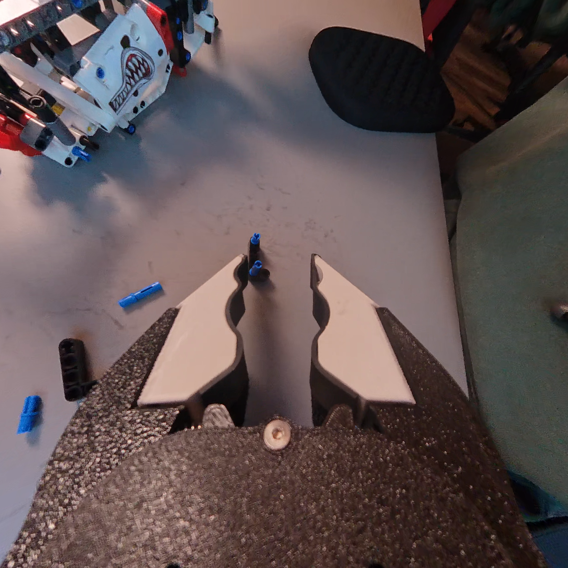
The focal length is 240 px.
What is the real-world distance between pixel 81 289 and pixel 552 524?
1.576 feet

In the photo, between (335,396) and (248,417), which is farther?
(248,417)

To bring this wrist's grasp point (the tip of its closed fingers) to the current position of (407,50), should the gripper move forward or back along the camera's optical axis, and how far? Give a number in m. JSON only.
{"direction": "forward", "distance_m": 0.139}

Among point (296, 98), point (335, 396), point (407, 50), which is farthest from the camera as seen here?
point (407, 50)

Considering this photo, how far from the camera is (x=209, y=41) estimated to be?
18.7cm

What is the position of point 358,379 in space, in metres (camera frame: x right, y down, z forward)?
(0.021, 0.027, 0.068)

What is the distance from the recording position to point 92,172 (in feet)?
0.513

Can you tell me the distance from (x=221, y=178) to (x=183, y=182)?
0.028 meters

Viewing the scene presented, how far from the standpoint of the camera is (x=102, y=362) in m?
0.130

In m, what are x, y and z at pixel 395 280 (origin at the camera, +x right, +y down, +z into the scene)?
(0.098, -0.003, 0.209)

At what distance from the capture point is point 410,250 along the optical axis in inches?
8.86

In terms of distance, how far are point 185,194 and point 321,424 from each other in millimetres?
184

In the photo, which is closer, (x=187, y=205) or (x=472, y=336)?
(x=187, y=205)

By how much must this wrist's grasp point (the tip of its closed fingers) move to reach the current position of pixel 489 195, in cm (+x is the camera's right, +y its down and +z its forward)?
(18.1, -6.3, 5.8)

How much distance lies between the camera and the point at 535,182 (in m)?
0.180

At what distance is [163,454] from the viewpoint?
49 millimetres

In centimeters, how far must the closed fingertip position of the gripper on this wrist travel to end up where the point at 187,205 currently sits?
8.3

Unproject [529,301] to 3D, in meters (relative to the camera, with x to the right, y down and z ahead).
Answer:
(0.177, 0.013, 0.172)

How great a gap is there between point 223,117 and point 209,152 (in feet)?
0.134

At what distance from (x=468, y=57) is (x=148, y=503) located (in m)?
3.307

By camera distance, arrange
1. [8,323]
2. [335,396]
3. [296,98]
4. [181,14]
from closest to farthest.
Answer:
[335,396], [8,323], [181,14], [296,98]

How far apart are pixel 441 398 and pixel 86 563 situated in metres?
0.078

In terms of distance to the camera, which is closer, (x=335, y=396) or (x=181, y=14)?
(x=335, y=396)

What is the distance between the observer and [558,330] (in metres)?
0.158

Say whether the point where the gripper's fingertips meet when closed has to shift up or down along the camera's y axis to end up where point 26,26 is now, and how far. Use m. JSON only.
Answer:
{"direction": "up", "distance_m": 0.092}

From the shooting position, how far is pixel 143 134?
0.175 m

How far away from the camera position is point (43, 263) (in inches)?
5.28
